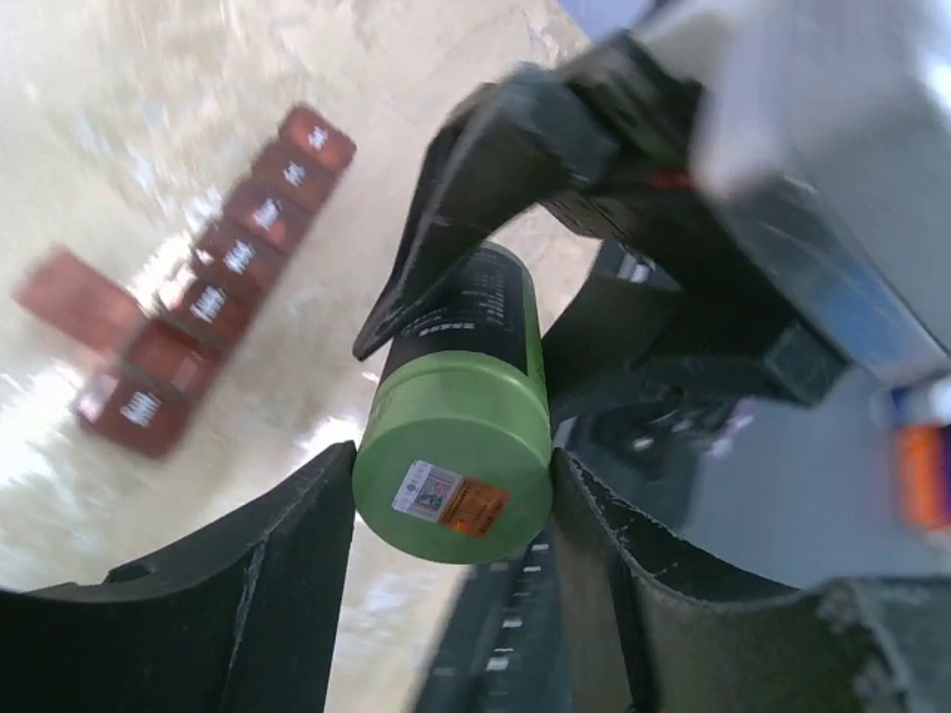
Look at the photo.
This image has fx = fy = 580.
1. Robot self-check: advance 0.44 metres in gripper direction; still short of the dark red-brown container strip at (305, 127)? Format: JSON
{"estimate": false}
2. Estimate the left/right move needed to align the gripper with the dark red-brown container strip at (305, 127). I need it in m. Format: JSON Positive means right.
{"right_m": -0.087}
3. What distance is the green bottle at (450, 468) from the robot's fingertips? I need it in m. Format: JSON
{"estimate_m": 0.014}
